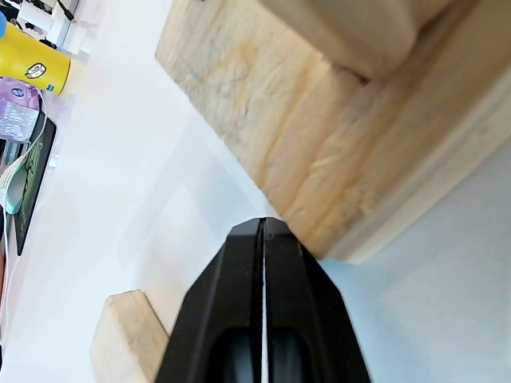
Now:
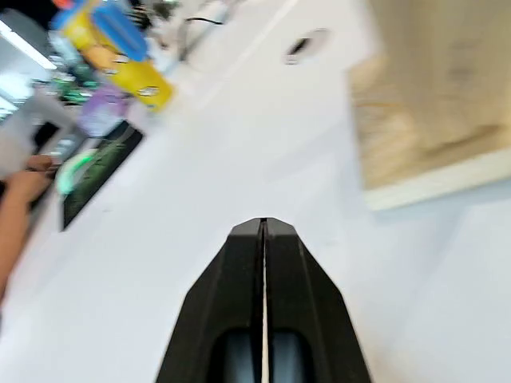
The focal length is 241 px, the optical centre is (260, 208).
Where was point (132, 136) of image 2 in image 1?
[46, 129]
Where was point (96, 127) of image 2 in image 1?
[14, 131]
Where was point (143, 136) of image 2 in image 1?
[56, 126]
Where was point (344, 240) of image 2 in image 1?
hidden
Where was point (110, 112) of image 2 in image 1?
[22, 109]
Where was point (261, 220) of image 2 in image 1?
on the gripper
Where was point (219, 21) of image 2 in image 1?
out of view
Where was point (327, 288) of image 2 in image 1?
on the gripper
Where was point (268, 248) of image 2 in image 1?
on the gripper
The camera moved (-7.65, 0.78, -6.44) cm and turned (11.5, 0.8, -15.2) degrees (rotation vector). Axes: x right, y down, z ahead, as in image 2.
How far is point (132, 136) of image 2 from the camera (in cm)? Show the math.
Same point in image 1: (46, 129)
Lens distortion: small
With the camera's turn undone = (46, 129) rotated by (-11.5, -0.8, 15.2) degrees = (75, 129)
Disparity in x = 75 - 132 = -57 px
Pixels from centre = 75 - 260 = -185 px
Depth = (focal length · move right - pixels from centre · move ahead) / disparity = (241 · (-7.65) - (-185) · (-6.44)) / (-57) = (-1843.65 - 1191.4) / (-57) = -3035.05 / (-57) = 53.2 cm
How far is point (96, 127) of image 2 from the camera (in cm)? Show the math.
Same point in image 1: (14, 131)
Lens distortion: small
With the camera's turn undone = (14, 131) rotated by (-11.5, -0.8, 15.2) degrees = (45, 123)
Disparity in x = 45 - 96 = -51 px
Pixels from centre = 45 - 260 = -215 px
Depth = (focal length · move right - pixels from centre · move ahead) / disparity = (241 · (-7.65) - (-215) · (-6.44)) / (-51) = (-1843.65 - 1384.6) / (-51) = -3228.25 / (-51) = 63.3 cm
